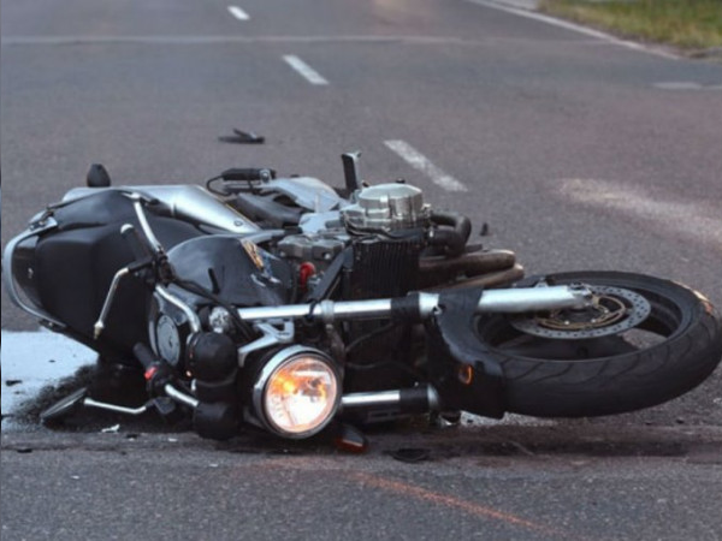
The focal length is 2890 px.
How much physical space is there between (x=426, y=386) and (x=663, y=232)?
6.89 m

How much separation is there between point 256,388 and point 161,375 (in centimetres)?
60

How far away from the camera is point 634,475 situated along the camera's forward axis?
8.49m

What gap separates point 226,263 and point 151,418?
96cm

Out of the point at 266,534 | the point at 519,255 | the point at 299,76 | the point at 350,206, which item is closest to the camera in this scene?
the point at 266,534

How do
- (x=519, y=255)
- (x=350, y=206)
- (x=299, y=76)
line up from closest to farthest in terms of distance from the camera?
(x=350, y=206)
(x=519, y=255)
(x=299, y=76)

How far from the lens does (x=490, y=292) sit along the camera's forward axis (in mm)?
8515

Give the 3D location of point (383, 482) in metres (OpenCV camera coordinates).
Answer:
(0.06, 0.61, 8.31)

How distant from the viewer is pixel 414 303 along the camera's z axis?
8320 mm

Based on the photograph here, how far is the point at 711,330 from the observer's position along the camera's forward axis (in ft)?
27.7

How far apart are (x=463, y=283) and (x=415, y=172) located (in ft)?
31.0

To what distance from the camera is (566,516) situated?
310 inches

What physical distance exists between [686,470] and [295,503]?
127 cm

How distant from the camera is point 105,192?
31.9ft

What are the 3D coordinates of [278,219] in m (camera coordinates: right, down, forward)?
(-0.28, -0.17, 9.76)

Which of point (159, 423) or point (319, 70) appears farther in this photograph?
point (319, 70)

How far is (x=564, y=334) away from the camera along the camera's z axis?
28.0ft

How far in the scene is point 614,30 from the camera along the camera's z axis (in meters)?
35.4

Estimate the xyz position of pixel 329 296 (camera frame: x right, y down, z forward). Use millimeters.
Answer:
(-94, 76, 8492)

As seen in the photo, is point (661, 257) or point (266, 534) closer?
point (266, 534)

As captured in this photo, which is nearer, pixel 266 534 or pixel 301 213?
pixel 266 534

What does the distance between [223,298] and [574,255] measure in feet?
19.1

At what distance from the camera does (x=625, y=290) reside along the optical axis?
360 inches
